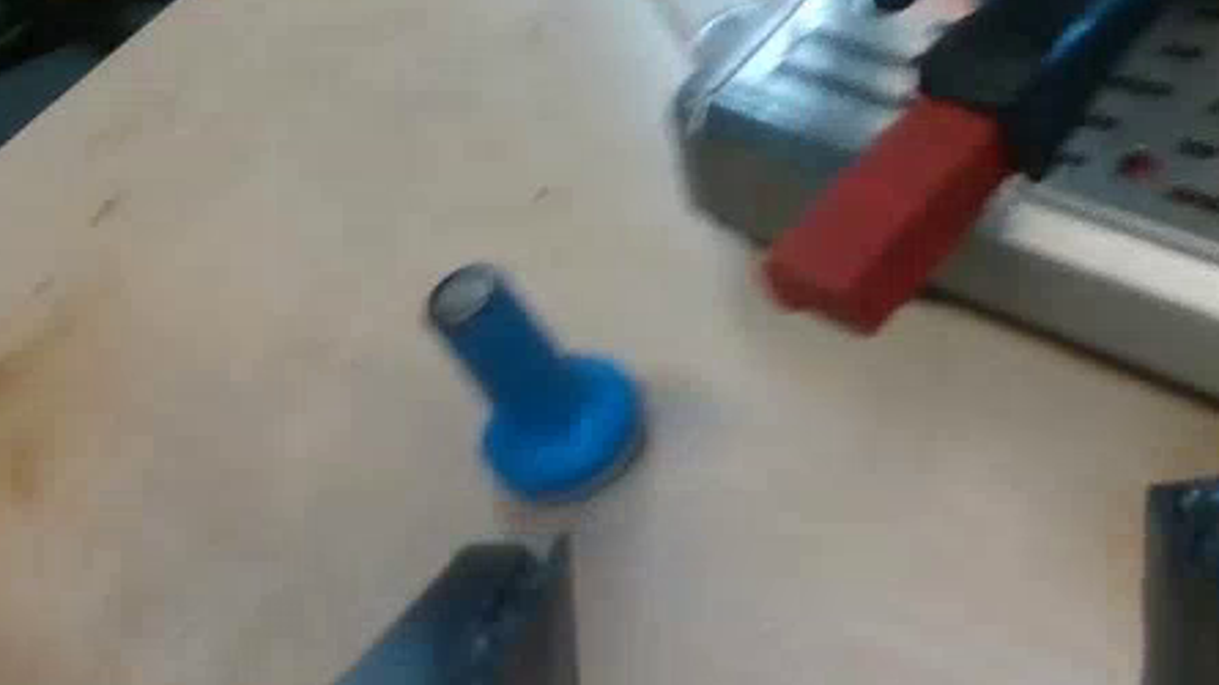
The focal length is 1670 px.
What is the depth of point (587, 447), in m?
0.488
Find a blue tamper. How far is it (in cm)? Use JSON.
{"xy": [549, 406], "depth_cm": 48.6}
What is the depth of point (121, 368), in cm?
61.5
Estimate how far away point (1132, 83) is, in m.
0.455
